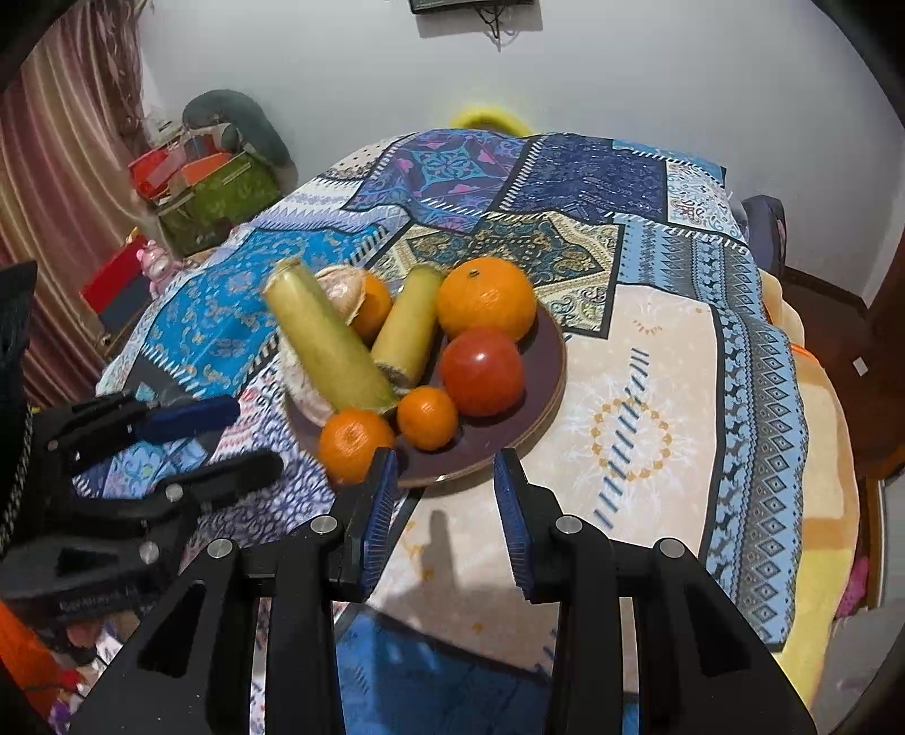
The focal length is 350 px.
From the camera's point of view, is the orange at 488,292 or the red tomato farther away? orange
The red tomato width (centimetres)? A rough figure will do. 4
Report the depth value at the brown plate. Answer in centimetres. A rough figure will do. 19
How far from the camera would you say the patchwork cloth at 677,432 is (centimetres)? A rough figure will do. 18
